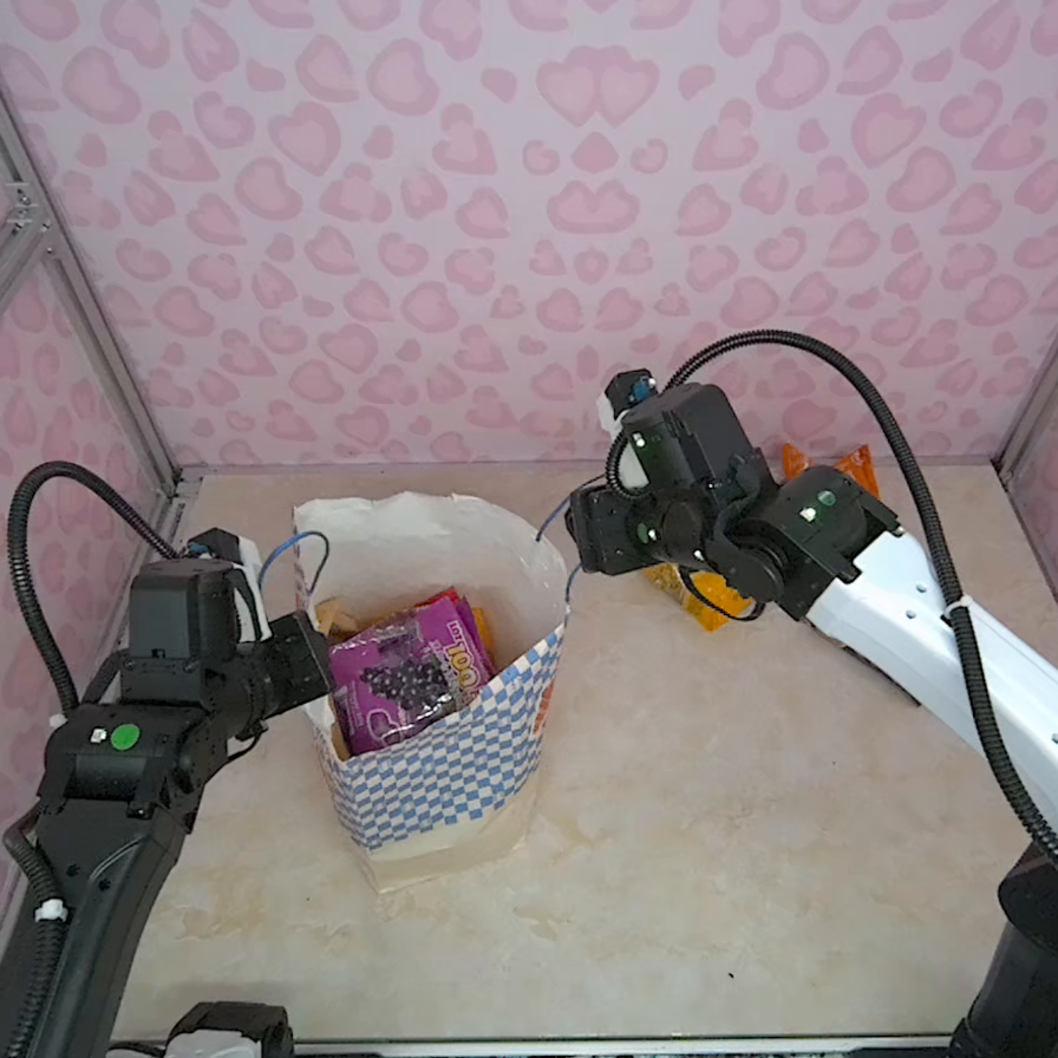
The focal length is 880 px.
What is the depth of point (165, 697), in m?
0.537
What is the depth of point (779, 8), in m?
0.838
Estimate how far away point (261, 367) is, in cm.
113.0
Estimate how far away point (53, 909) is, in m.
0.421
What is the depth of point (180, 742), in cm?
49.2
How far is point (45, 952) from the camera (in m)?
0.421
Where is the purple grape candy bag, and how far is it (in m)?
(386, 681), 0.796 m
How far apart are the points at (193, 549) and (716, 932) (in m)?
0.592
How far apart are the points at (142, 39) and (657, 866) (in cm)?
94.3
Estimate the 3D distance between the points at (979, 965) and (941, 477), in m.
0.643
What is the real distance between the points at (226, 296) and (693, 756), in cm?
75.9
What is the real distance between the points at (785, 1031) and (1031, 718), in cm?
47.9
